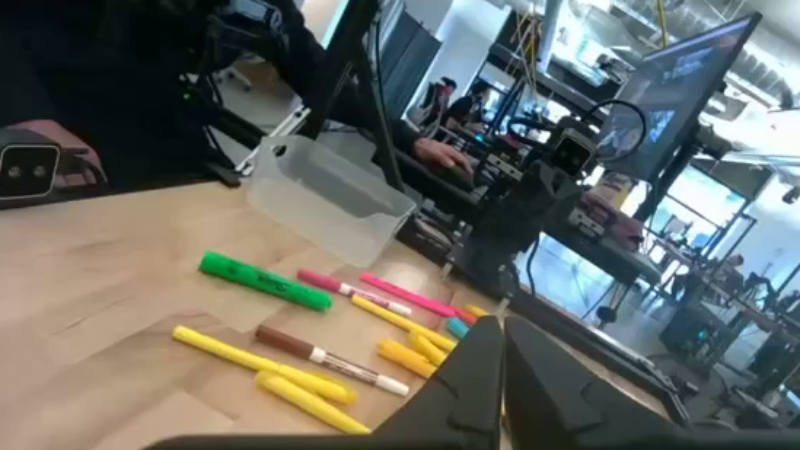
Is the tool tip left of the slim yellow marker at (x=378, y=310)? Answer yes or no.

No

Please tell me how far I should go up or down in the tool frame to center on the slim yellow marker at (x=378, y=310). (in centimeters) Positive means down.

18.1

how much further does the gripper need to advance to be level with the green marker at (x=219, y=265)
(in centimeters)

28.9

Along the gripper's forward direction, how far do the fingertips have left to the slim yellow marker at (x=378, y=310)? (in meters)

0.365

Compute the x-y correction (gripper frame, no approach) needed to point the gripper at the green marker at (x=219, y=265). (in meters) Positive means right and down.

-0.223, 0.098

